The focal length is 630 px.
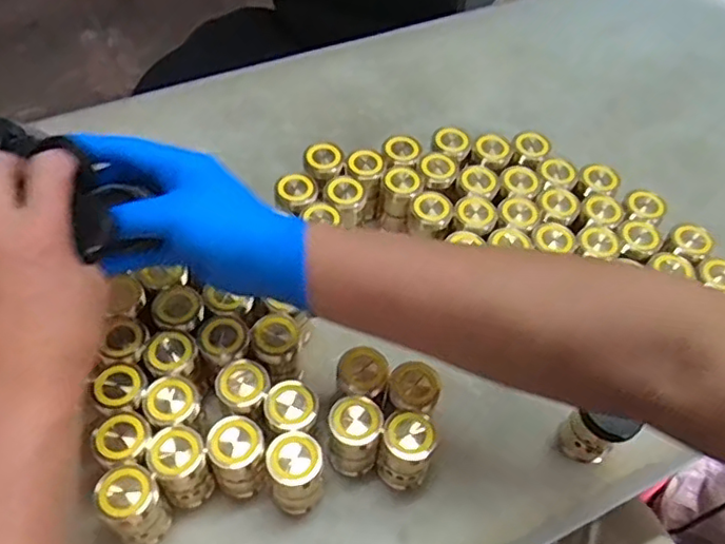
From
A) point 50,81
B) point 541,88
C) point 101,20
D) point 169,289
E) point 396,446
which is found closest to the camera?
point 396,446

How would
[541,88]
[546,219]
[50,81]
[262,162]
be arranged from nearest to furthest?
[546,219]
[262,162]
[541,88]
[50,81]

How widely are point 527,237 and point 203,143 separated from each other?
0.350m

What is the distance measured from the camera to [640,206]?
1.879ft

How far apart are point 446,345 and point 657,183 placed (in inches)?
16.52

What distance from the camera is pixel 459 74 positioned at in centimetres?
75.3

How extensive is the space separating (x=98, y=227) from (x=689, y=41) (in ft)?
2.469

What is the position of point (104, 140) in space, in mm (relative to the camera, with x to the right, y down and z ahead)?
(-165, -84, 407)

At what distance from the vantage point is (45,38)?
70.89 inches

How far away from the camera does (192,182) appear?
40.4 centimetres

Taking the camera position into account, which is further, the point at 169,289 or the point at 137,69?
the point at 137,69

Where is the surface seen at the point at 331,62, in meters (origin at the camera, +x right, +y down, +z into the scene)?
(-0.037, -0.249, 0.766)

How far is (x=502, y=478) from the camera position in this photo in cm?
48.9

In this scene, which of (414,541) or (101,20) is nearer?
(414,541)

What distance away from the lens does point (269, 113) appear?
0.709 metres

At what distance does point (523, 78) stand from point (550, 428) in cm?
44.8

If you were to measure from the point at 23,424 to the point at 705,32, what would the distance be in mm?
880

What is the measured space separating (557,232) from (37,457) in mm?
425

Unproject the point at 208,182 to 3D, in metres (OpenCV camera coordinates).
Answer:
(-0.099, -0.057, 0.406)

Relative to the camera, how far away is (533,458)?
502mm

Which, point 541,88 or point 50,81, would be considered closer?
point 541,88

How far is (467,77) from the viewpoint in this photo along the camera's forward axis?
2.472 feet

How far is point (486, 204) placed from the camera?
1.869 feet
